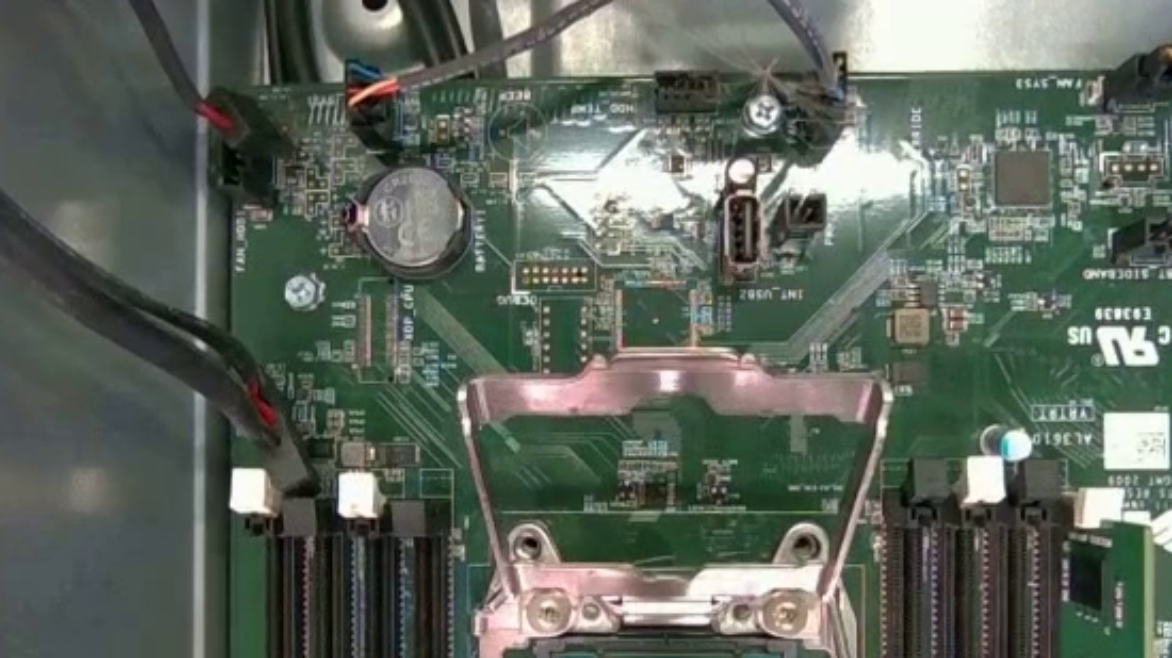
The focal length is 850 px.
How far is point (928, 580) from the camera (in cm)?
16.6
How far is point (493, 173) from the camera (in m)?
0.17
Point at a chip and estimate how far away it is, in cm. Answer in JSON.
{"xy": [1023, 171], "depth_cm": 16.8}
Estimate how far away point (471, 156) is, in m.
0.17
